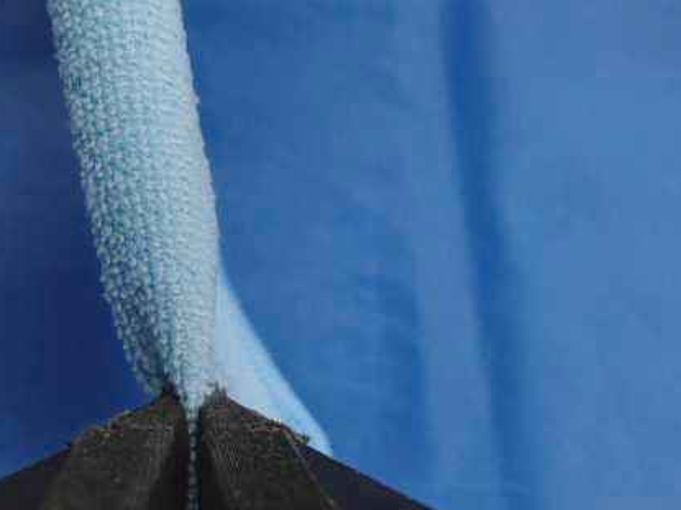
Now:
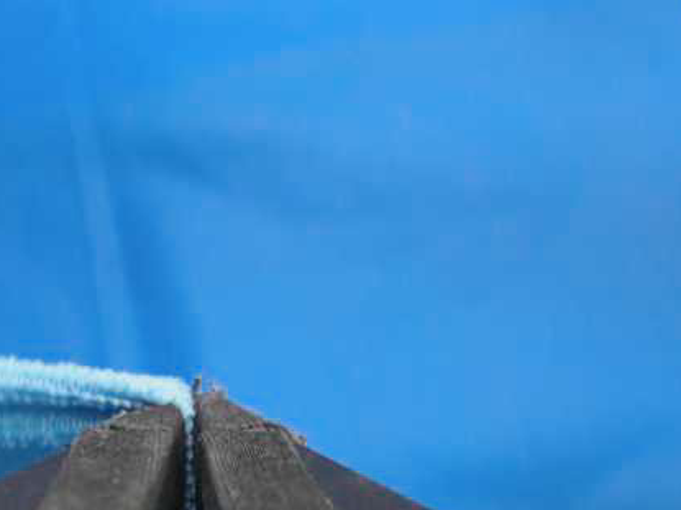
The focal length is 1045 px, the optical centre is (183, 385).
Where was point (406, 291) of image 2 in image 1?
out of view
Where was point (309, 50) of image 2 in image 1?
out of view
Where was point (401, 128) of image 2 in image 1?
out of view
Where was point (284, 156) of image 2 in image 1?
out of view
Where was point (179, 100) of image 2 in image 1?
out of view
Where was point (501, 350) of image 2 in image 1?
out of view
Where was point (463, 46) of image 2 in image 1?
out of view
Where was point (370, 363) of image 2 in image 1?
out of view
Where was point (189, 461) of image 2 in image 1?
moved
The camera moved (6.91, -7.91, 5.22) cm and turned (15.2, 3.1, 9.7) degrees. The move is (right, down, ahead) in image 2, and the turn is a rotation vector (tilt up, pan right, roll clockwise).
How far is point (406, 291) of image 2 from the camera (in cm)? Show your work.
Same point in image 1: out of view, so can't triangulate
Depth ~ 33.8 cm
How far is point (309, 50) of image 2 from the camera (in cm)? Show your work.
Same point in image 1: out of view, so can't triangulate
Depth ~ 38.3 cm
